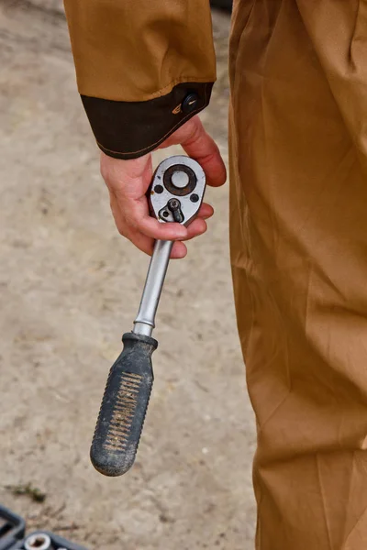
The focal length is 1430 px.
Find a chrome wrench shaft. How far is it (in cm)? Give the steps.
Position in the image: (152, 288)
Edges: (141, 334), (164, 241)
Size in the image = √((164 − 141)² + (334 − 241)²) = 96 px
True size ≈ 7.6 cm
Distance = focal length × true size ÷ size in the image = 1430 × 7.6 ÷ 96 = 113.2 cm
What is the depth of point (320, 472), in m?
1.077
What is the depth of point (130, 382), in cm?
107.3
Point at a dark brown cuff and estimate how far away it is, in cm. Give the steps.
Position in the image: (143, 119)
Edges: (94, 135), (209, 98)
Size in the image = √((209 − 94)² + (135 − 98)²) = 121 px
True size ≈ 9.0 cm
Distance = focal length × true size ÷ size in the image = 1430 × 9.0 ÷ 121 = 106.4 cm
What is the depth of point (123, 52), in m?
1.029
